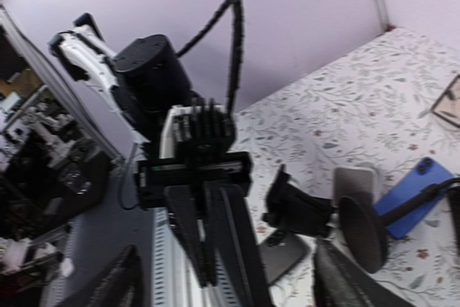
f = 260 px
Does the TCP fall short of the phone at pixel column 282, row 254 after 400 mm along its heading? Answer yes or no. No.
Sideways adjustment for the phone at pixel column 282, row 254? Right: 90 mm.
